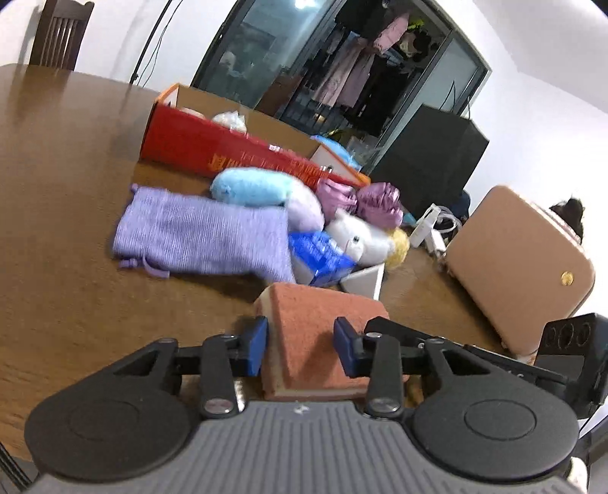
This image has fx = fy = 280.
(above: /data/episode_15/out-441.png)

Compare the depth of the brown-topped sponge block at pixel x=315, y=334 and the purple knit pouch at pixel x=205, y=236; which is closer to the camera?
The closer one is the brown-topped sponge block.
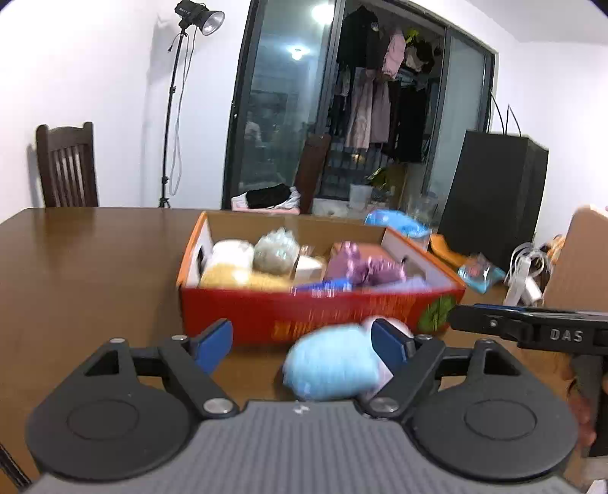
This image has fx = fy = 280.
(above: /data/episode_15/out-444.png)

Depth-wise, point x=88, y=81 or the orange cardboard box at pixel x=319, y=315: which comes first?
The orange cardboard box at pixel x=319, y=315 is the nearer one.
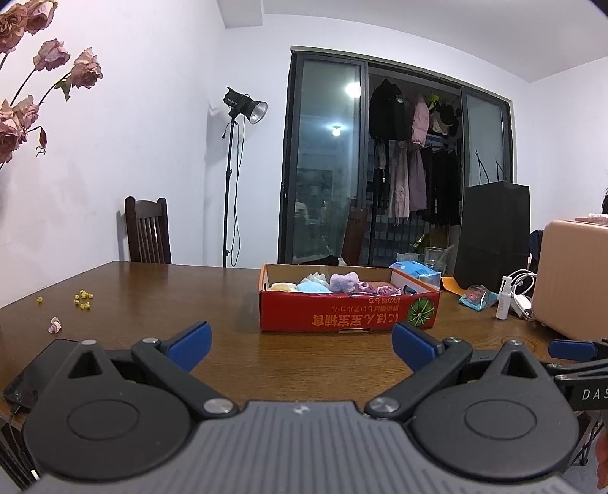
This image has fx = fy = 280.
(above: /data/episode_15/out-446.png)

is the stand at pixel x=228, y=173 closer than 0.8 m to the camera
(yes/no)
No
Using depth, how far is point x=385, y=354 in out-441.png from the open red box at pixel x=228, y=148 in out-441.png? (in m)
Estimated: 0.288 m.
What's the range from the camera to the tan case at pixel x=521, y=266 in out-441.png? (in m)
It's 0.406 m away.
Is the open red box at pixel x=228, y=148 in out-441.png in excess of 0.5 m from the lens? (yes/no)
No
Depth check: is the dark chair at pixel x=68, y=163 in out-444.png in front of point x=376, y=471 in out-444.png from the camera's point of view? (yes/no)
No
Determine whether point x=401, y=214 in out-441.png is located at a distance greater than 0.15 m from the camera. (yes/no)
Yes
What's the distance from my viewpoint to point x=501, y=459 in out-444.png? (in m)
Point x=501, y=459 in out-444.png sits about 0.034 m away.
